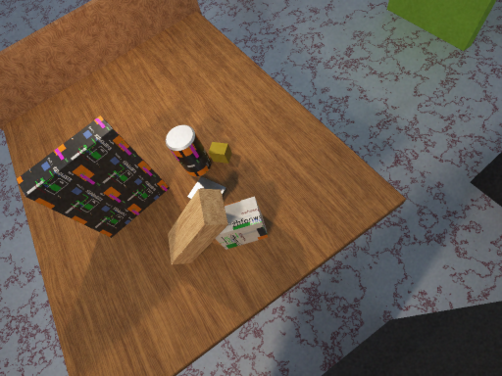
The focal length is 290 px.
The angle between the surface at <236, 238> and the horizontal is 90 deg.
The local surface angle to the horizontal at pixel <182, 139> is 1 deg.
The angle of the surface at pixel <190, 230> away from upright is 40 deg.
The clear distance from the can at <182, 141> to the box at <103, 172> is 6 cm.
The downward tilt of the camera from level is 62 deg.
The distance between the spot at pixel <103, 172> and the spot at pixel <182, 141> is 16 cm.
